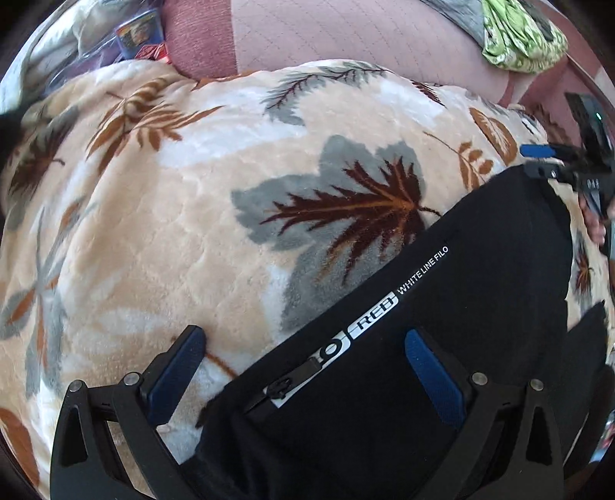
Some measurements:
Check which of pixel (348, 71) and pixel (225, 150) is farther from the camera. Answer in JSON.
Answer: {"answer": "pixel (348, 71)"}
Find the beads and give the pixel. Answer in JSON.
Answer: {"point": null}
Depth estimate for pixel (487, 214), please. Measure in centimeters. Answer in JSON.
Answer: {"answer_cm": 14.8}
